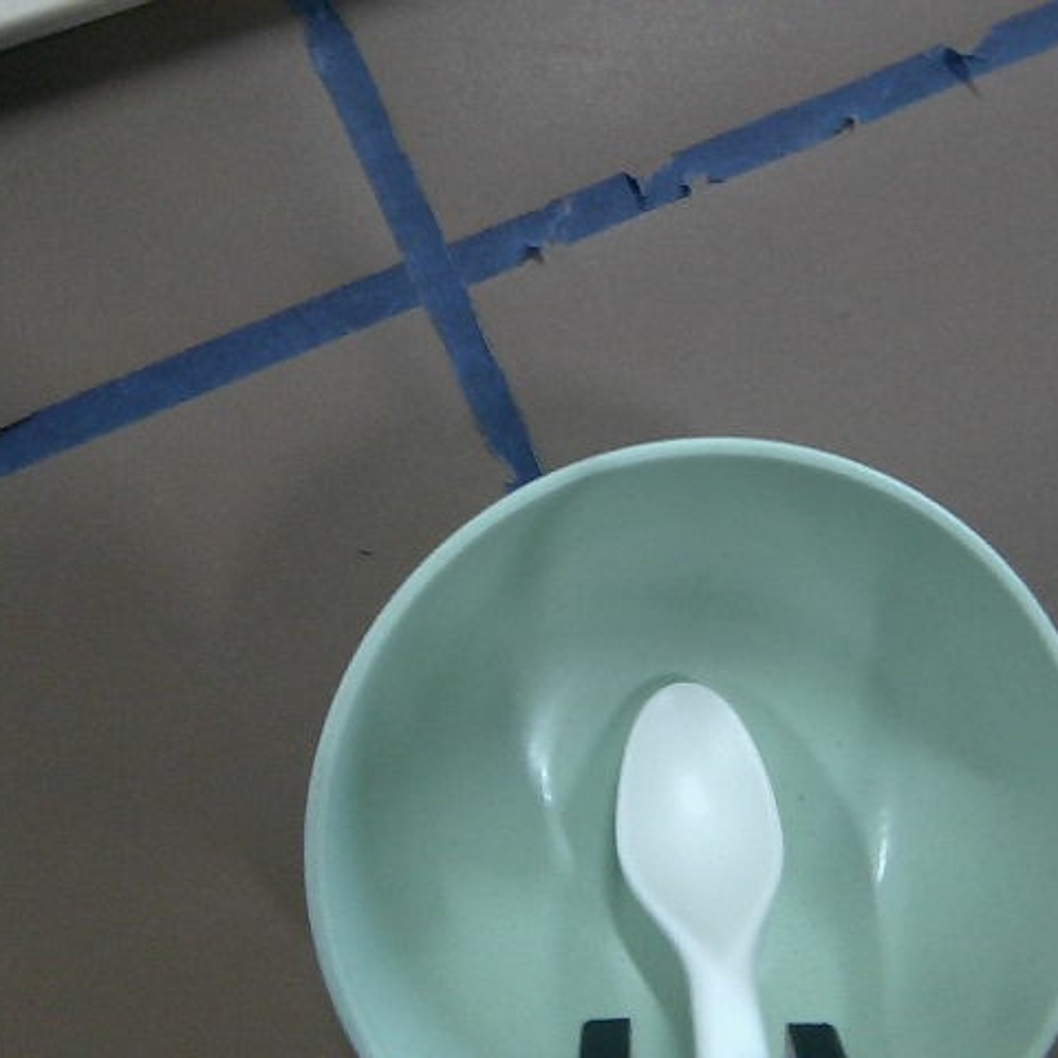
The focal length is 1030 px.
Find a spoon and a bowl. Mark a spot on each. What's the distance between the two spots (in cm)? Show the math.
Spoon: pixel (719, 787), depth ≈ 19.8 cm
Bowl: pixel (895, 673), depth ≈ 20.8 cm
Offset in the image plane ≈ 4.2 cm
Depth offset = 20.8 - 19.8 = 1.0 cm
Total distance = sqrt(offset in the image plane^2 + depth offset^2) = sqrt(4.2^2 + 1.0^2) = 4.3 cm
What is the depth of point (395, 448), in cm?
21.9
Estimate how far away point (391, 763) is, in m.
0.19
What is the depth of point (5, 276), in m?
0.21
